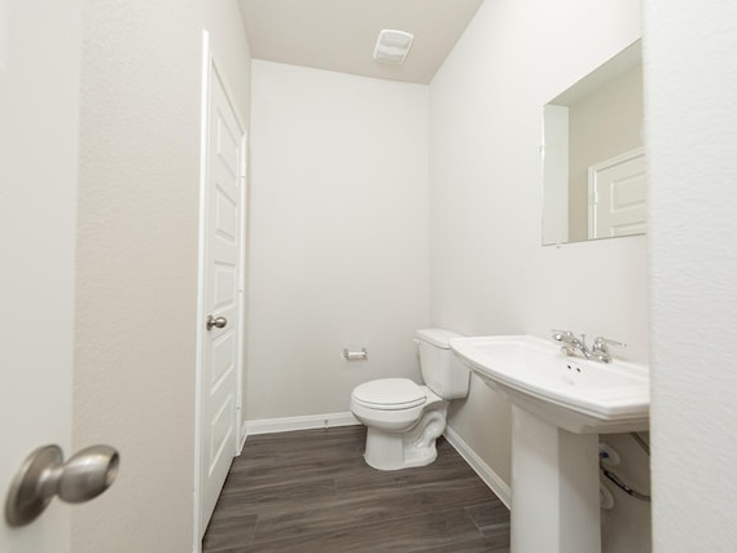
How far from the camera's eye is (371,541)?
117cm

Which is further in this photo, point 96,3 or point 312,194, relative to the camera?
point 312,194

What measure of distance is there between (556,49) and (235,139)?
1479 mm

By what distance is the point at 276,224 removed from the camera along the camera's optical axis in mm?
1971

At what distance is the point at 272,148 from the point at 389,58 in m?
0.97

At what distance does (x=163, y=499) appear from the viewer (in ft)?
2.51

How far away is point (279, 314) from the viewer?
1.98m

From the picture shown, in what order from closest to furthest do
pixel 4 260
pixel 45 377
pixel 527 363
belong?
pixel 4 260 → pixel 45 377 → pixel 527 363

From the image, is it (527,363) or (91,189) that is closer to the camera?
(91,189)

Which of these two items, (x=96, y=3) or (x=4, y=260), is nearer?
(x=4, y=260)

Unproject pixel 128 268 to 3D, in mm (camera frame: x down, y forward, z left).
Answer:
(-17, 593, 519)

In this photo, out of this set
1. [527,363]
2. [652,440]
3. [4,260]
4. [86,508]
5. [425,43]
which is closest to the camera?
[4,260]

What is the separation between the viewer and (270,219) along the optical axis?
6.43ft

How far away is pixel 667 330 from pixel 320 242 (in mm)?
1758

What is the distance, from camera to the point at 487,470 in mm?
1535

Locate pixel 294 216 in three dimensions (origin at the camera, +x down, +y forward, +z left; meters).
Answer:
(-0.42, 2.00, 0.53)

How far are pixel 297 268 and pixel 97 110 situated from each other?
1.53 metres

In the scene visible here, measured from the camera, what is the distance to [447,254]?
1977 millimetres

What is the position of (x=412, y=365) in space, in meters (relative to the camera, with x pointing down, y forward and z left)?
(0.66, 2.17, -0.31)

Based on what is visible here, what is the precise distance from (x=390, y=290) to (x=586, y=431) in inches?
59.0

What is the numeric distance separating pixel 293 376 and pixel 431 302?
112 cm

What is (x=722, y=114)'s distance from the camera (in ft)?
1.64

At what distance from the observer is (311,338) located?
2025mm
